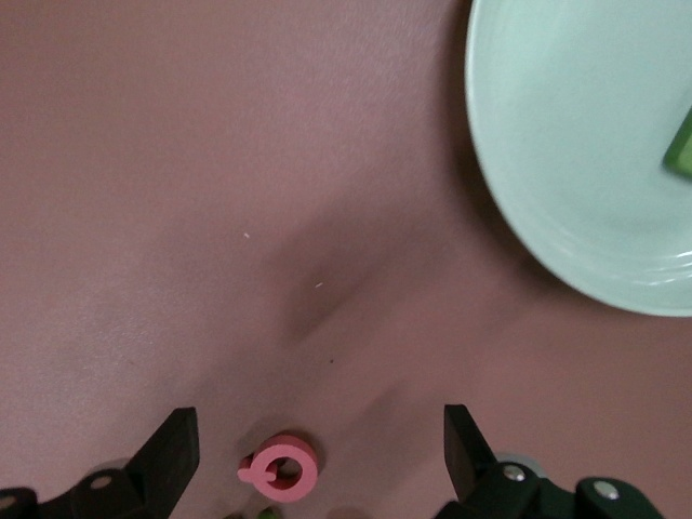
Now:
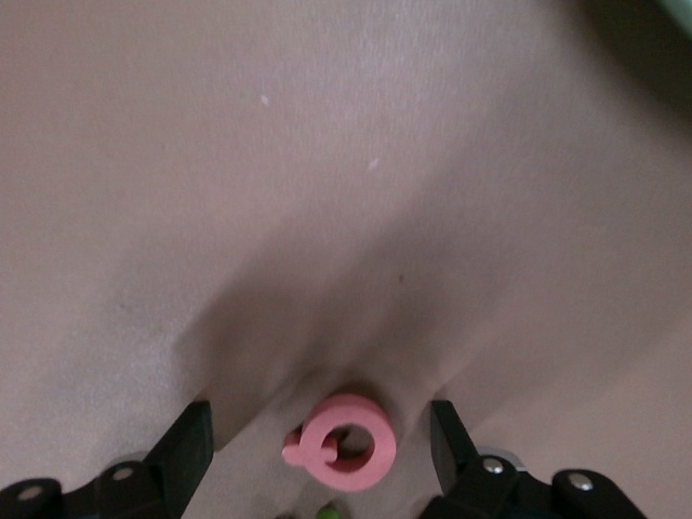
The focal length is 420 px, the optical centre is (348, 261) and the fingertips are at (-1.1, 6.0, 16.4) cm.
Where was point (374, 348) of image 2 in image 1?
[309, 407]
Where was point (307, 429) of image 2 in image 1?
[257, 458]
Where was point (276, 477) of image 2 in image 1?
[231, 488]
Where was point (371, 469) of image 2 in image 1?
[298, 488]
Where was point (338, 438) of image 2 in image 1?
[278, 466]
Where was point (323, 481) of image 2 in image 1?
[265, 493]
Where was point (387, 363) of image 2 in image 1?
[318, 418]
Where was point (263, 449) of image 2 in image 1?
[224, 468]
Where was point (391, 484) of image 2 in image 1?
[313, 499]
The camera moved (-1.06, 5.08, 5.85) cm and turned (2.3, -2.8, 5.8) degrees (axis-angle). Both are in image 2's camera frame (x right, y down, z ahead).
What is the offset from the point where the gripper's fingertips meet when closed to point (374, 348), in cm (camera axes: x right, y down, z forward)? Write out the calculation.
Same point in image 1: (309, 407)
Lens distortion: small
With the camera's turn undone = (309, 407) rotated by (-2.3, 2.8, -5.8) degrees = (345, 428)
Disparity in y = 428 - 348 = 80 px
Pixels from centre = 428 - 261 = 167 px
Depth = (focal length · move down - pixels from centre · move ahead) / disparity = (420 · 5.08 - 167 · 5.85) / 80 = (2133.6 - 976.95) / 80 = 1156.65 / 80 = 14.5 cm
Right of the camera = (x - centre x) · depth / focal length = (374 - 348) · 14.5 / 420 = 0.9 cm
Down from the camera = (y - centre y) · depth / focal length = (348 - 261) · 14.5 / 420 = 3.0 cm
Offset = (right, down, depth) - fingertips = (0.9, 3.0, 14.5) - (-1.1, 6.0, 16.4) = (2.0, -3.0, -1.9) cm
Is that point where the fingertips would close? no
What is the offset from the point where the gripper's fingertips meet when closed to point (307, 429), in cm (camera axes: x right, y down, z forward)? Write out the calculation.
Same point in image 1: (257, 458)
Lens distortion: small
With the camera's turn undone = (257, 458) rotated by (-2.3, 2.8, -5.8) degrees = (298, 485)
Disparity in y = 485 - 429 = 56 px
Pixels from centre = 485 - 261 = 224 px
Depth = (focal length · move down - pixels from centre · move ahead) / disparity = (420 · 5.08 - 224 · 5.85) / 56 = (2133.6 - 1310.4) / 56 = 823.2 / 56 = 14.7 cm
Right of the camera = (x - centre x) · depth / focal length = (307 - 348) · 14.7 / 420 = -1.4 cm
Down from the camera = (y - centre y) · depth / focal length = (429 - 261) · 14.7 / 420 = 5.9 cm
Offset = (right, down, depth) - fingertips = (-1.4, 5.9, 14.7) - (-1.1, 6.0, 16.4) = (-0.3, -0.1, -1.7) cm
Is that point where the fingertips would close? yes
